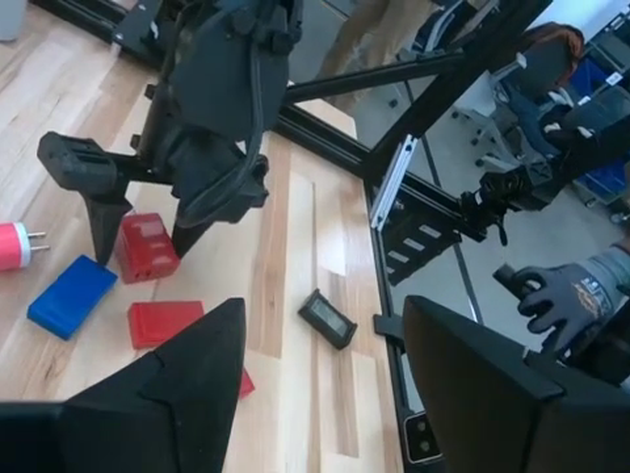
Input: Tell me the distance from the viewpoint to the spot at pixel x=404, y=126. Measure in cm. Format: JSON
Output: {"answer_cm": 65.7}
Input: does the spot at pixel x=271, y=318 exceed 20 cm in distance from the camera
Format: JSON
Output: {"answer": true}
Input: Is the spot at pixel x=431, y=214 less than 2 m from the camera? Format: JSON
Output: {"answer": true}
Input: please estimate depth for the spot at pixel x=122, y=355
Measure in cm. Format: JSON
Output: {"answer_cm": 32.1}
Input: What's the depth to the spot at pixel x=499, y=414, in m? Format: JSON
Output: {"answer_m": 0.068}
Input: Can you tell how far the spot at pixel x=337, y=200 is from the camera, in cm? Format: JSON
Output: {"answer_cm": 63.8}
